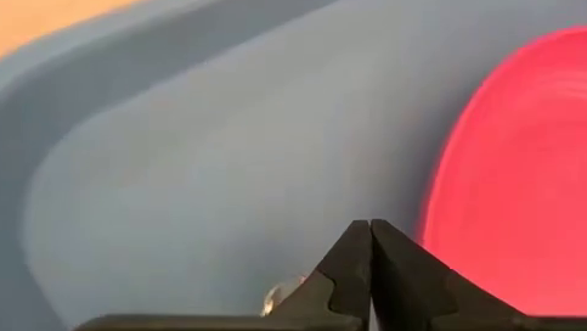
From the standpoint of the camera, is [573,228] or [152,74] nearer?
[152,74]

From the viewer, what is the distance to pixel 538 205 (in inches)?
7.82

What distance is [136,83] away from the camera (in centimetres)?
16.4

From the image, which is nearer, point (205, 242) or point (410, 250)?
point (410, 250)

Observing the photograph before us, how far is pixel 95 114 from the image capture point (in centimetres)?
16.1

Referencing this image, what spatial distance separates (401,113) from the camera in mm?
193

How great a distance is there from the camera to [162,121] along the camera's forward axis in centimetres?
16.8

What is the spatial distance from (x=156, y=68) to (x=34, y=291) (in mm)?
92

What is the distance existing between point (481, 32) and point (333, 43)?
88 mm

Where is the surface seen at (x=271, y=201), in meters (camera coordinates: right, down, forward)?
(-0.009, 0.016, 0.175)

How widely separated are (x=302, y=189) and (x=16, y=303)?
0.359 feet

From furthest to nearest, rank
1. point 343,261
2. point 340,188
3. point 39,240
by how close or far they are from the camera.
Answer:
point 340,188
point 39,240
point 343,261

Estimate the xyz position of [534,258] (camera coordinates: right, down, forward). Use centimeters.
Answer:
(12.5, 4.8, 19.3)

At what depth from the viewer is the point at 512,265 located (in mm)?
189

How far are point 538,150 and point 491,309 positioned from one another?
17.9 cm

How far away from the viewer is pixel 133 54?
0.15m

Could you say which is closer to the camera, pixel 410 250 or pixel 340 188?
pixel 410 250

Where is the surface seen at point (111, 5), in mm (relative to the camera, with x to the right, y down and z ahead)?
(-74, -66, 168)

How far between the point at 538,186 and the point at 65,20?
235mm

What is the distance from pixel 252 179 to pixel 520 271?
0.469 feet

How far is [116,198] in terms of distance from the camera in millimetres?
160

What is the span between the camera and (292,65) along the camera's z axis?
0.18m

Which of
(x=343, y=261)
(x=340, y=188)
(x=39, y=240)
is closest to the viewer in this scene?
(x=343, y=261)
